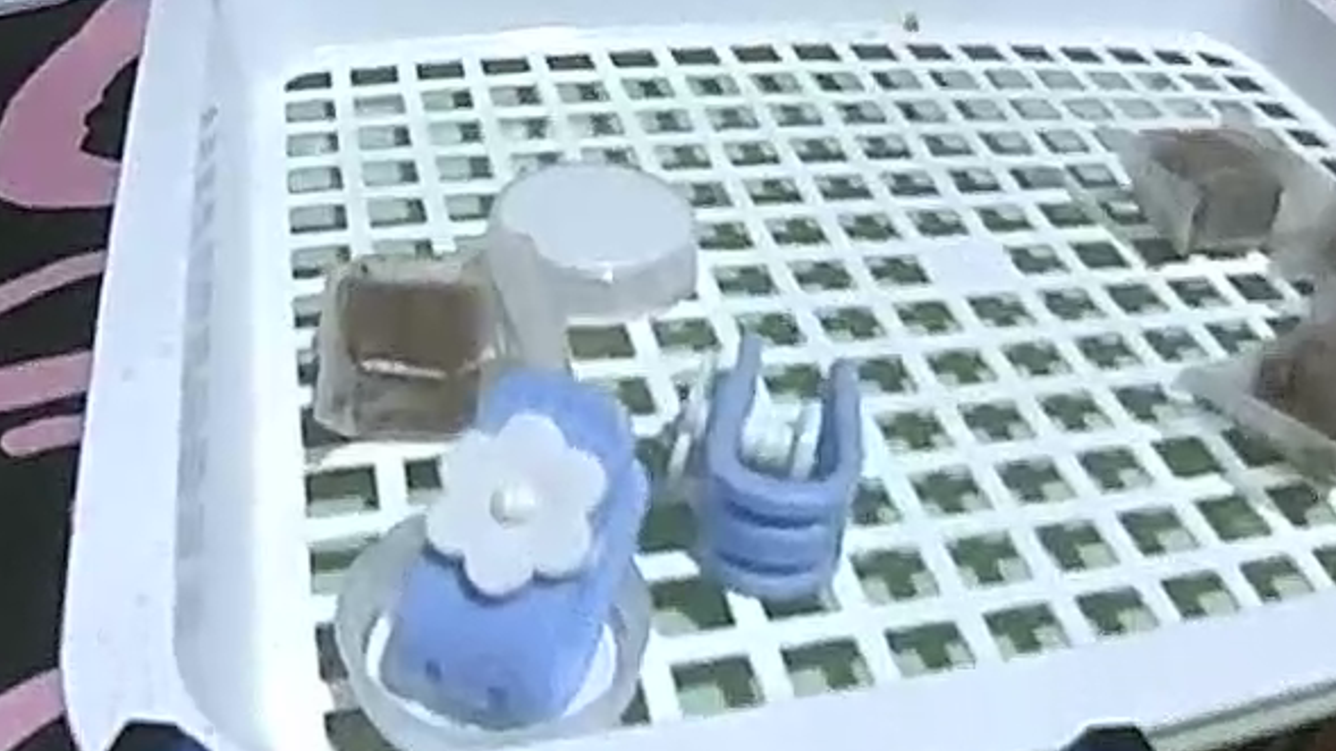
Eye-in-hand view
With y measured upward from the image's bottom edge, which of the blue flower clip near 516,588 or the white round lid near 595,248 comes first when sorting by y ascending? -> The blue flower clip.
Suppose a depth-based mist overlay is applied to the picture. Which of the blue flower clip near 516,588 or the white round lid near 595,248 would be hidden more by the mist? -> The white round lid.
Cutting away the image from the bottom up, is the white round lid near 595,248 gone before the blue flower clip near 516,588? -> No.
